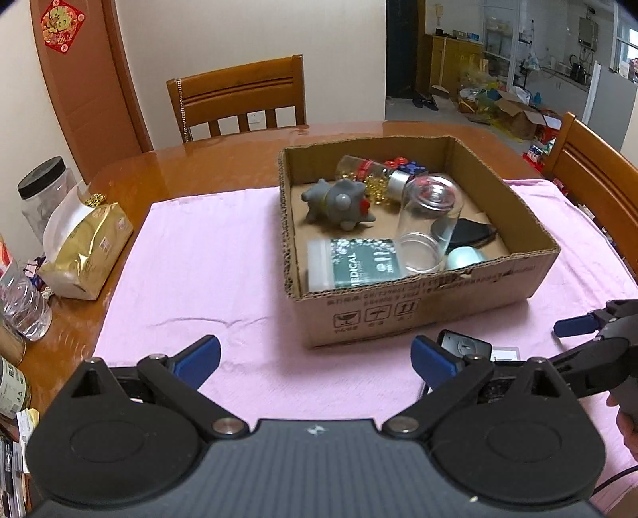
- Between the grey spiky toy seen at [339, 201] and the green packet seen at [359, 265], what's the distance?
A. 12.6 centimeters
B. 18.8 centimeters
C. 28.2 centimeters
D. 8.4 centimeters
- D. 8.4 centimeters
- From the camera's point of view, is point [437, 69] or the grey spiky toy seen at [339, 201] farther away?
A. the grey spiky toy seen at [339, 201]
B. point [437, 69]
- B. point [437, 69]
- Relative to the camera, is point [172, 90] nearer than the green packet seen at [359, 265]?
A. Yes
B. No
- B. No
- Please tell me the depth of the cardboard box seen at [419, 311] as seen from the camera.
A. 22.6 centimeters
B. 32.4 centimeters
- A. 22.6 centimeters
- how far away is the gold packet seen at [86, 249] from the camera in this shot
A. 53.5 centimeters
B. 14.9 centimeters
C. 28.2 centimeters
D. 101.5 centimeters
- C. 28.2 centimeters
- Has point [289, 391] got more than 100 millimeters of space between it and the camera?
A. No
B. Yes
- B. Yes
